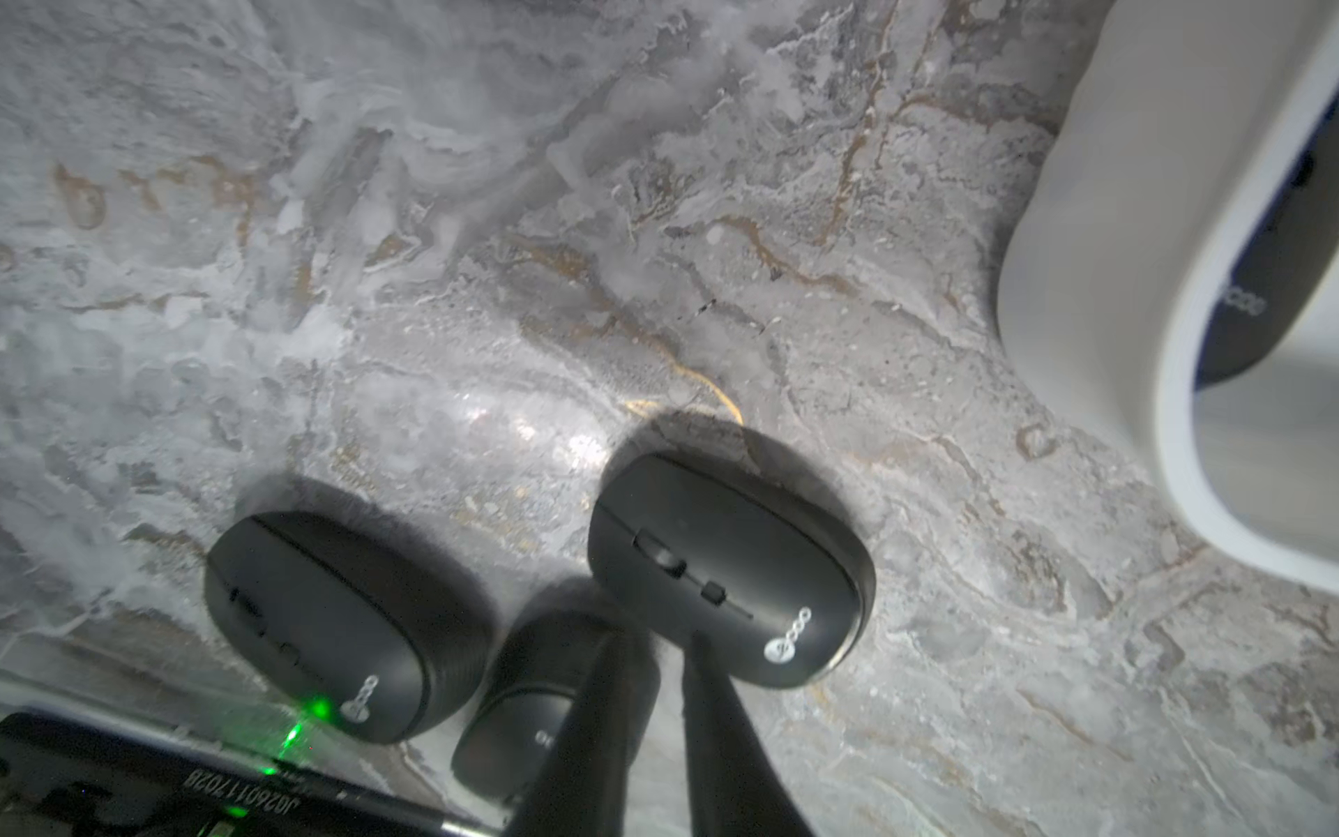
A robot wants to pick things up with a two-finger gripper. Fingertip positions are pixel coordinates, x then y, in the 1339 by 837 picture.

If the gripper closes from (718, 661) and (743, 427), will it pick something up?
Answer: Yes

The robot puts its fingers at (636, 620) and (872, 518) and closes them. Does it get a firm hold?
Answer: Yes

